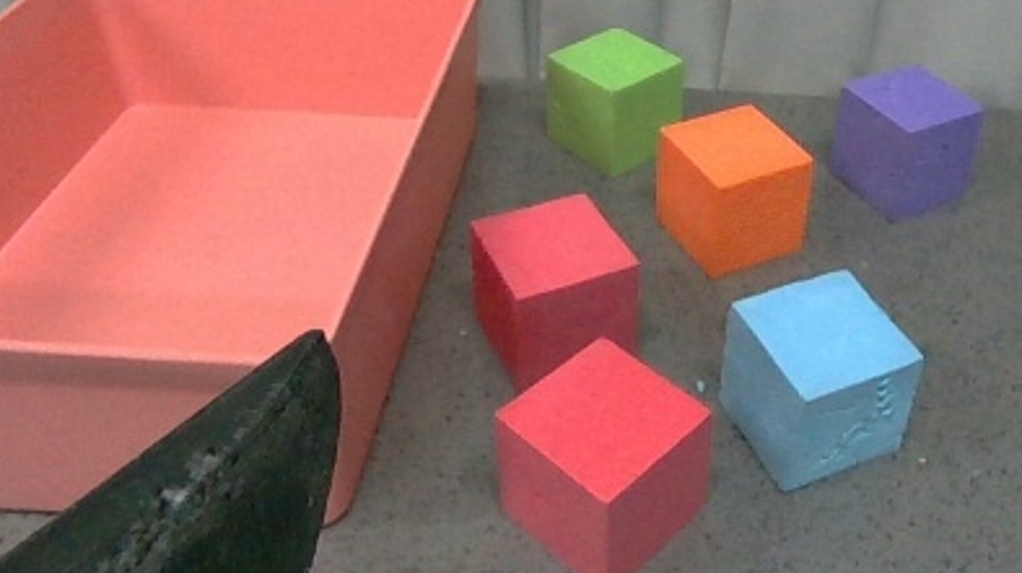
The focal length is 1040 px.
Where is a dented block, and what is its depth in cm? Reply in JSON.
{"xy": [603, 447], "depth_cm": 37.5}
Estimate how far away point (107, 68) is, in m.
0.638
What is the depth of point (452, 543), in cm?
40.6
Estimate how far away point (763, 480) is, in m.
0.441
